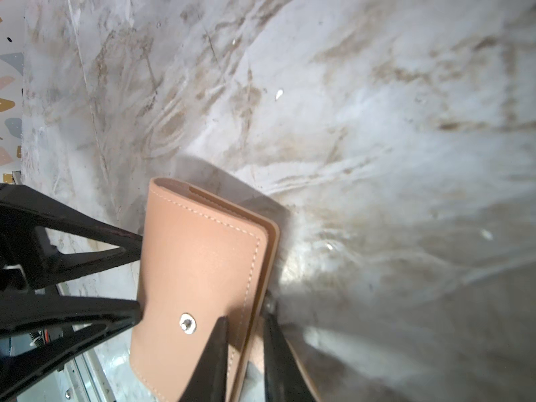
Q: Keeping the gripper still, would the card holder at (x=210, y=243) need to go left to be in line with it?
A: no
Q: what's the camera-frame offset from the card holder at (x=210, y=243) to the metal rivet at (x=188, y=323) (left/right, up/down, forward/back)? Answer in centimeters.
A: 1.2 centimetres left, 3.6 centimetres down, 1.0 centimetres forward
